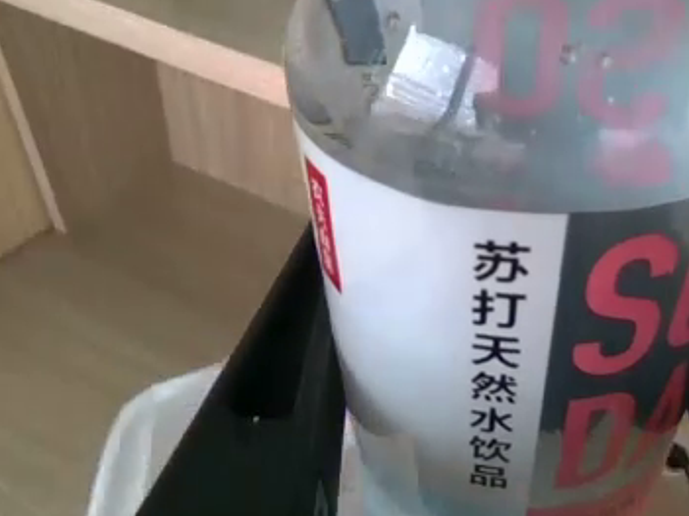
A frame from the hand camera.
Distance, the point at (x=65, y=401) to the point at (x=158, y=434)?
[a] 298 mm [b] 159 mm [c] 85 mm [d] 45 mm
b
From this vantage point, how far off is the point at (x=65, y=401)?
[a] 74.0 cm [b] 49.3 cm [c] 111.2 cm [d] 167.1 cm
b
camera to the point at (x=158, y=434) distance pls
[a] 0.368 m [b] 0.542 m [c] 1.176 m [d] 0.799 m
a
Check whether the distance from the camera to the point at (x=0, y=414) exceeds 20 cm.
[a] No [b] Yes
b
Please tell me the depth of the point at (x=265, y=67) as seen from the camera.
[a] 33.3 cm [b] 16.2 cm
a
